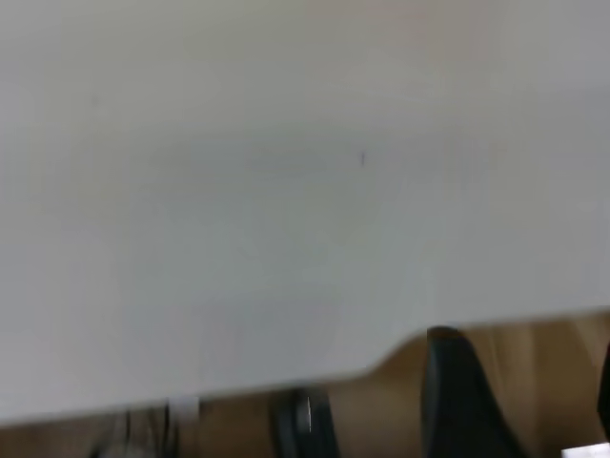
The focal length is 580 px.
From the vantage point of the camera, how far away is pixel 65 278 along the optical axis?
43.1 centimetres

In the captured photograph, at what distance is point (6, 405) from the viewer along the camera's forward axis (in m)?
0.410

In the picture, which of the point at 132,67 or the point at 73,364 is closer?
the point at 73,364

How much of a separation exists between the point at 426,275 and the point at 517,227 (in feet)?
0.262

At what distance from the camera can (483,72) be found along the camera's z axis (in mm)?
475

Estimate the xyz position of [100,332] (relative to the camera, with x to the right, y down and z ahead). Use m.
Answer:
(-0.152, 0.069, 0.423)

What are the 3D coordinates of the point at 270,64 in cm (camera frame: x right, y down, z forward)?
(-3.4, -13.8, 47.1)

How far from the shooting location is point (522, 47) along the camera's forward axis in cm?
48.0

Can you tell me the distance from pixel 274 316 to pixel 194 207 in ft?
0.337

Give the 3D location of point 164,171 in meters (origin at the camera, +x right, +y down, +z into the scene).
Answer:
(-0.113, -0.050, 0.451)

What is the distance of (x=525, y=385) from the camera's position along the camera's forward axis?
42.3cm

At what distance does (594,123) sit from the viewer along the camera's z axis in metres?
0.467

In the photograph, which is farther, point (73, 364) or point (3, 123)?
point (3, 123)

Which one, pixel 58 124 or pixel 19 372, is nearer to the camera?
pixel 19 372

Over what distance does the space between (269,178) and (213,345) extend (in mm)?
133

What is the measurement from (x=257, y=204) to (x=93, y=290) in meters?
0.135

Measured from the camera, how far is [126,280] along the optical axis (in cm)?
43.2

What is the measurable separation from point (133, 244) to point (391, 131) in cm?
21.7

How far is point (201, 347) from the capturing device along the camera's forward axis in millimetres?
423

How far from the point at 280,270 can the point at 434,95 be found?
0.613 ft

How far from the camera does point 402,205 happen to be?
1.475 ft
